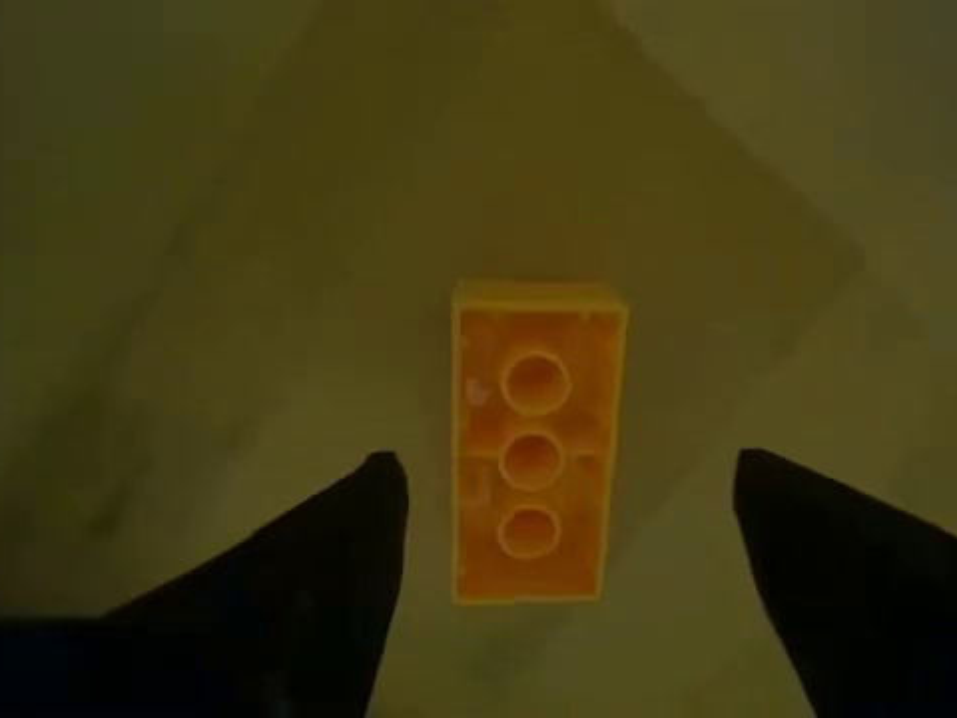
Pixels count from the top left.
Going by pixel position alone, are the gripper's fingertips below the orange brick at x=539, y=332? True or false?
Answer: True
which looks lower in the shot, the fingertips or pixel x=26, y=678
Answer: Pixel x=26, y=678
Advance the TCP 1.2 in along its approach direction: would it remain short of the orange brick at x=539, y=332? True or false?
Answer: False
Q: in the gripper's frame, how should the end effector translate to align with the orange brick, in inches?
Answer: left: 0.3, then up: 0.8
